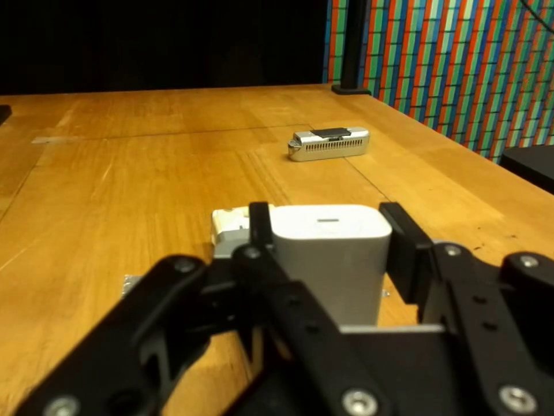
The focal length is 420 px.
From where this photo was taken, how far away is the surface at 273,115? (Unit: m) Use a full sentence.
The camera is separated from the surface at 273,115 by 0.576 m.
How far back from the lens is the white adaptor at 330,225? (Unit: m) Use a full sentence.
The distance between the lens and the white adaptor at 330,225 is 0.153 m.
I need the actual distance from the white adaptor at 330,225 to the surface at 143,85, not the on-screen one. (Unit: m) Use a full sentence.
distance from the white adaptor at 330,225 to the surface at 143,85 is roughly 0.618 m
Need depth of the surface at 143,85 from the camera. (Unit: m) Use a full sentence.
From where the picture was taken, the surface at 143,85 is about 0.686 m away.
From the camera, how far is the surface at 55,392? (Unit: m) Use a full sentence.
In this image, the depth of the surface at 55,392 is roughly 0.074 m.
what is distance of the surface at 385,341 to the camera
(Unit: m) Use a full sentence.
The distance between the lens and the surface at 385,341 is 0.092 m.
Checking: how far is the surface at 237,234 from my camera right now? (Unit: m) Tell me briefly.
The surface at 237,234 is at a depth of 0.254 m.
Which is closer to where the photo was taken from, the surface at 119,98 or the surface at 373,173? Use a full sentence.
The surface at 119,98 and the surface at 373,173 differ in depth, and the closer of them is the surface at 373,173.
